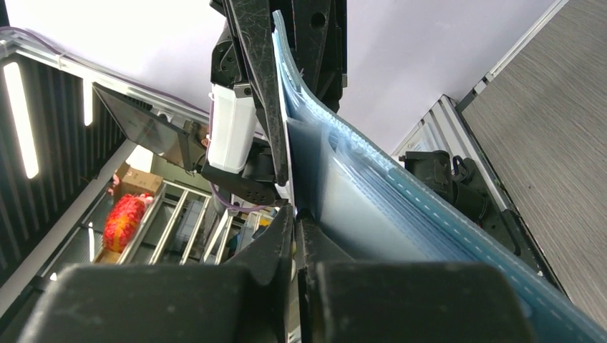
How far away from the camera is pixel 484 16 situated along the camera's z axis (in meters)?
0.58

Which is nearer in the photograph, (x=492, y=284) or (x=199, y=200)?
(x=492, y=284)

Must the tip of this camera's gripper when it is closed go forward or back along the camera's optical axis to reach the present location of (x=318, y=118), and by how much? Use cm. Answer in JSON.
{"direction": "back", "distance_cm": 3.8}

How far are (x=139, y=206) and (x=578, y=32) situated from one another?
417.4 centimetres

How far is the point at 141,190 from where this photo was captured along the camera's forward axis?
13.383 feet

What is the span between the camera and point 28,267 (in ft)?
11.00

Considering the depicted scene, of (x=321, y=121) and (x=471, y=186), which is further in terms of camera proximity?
(x=471, y=186)

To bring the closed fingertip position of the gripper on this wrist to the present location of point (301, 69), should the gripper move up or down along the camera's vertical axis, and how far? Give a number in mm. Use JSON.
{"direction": "up", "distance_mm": 72}

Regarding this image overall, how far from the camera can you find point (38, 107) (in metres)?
2.79

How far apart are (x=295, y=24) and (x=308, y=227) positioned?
0.343 feet

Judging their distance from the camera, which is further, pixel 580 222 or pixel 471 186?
pixel 471 186

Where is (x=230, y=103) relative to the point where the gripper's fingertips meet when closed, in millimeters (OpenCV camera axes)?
(-80, -104, 222)

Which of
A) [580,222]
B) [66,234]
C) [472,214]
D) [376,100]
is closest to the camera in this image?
[580,222]

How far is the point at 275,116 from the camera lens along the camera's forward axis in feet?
0.52

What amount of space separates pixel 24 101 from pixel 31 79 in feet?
0.83

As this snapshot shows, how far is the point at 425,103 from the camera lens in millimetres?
718

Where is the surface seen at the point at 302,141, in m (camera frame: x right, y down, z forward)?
(0.001, -0.014, 0.124)

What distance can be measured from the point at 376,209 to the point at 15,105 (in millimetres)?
3239

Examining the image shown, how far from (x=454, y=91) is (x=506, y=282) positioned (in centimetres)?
75.8

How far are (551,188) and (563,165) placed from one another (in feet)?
0.11

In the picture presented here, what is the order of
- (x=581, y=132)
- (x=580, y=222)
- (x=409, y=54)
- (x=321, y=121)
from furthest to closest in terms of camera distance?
(x=409, y=54) → (x=581, y=132) → (x=580, y=222) → (x=321, y=121)

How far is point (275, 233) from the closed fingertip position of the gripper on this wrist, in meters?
0.04

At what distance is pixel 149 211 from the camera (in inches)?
154.04

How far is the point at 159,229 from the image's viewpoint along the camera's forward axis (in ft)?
13.11

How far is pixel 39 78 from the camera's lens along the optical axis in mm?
2661

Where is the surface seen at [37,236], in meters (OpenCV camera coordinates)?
(-2.962, 0.688, 3.459)

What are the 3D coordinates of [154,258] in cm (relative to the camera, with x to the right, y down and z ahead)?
(-176.0, 101.1, 374.6)
